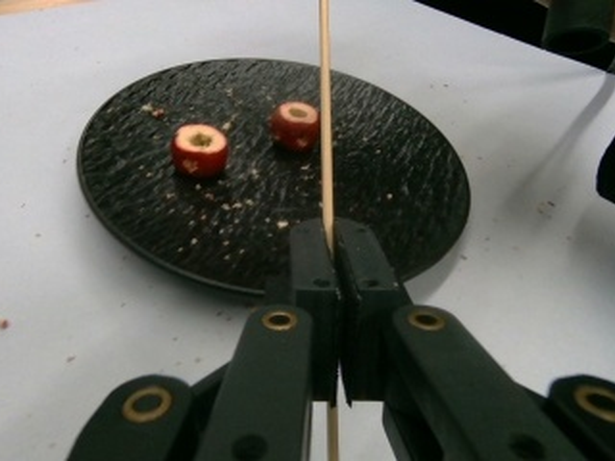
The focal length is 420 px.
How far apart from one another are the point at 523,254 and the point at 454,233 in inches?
2.27

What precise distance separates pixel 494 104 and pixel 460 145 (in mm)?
85

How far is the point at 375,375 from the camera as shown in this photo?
0.261 ft

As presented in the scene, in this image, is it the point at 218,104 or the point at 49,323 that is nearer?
the point at 49,323

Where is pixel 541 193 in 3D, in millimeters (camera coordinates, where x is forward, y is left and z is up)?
(279, -151, 24)

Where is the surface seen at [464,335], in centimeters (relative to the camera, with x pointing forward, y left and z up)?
(6.7, -2.5, -1.7)

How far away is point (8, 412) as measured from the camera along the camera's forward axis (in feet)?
0.443

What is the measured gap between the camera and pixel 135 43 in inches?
13.36

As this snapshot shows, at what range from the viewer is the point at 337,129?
0.274 m

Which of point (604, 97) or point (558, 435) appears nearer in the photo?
point (558, 435)

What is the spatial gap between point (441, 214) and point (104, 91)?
0.777 feet

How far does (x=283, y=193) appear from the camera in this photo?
0.222 m

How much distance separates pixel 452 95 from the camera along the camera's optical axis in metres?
0.362

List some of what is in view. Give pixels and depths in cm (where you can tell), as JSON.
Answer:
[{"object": "thin wooden skewer", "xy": [323, 116]}, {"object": "black round plate", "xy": [387, 173], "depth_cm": 24.7}]

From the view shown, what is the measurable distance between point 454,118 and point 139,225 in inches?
10.19

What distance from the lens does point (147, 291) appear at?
6.97 inches

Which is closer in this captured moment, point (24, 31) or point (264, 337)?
point (264, 337)

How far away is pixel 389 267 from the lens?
8.4cm
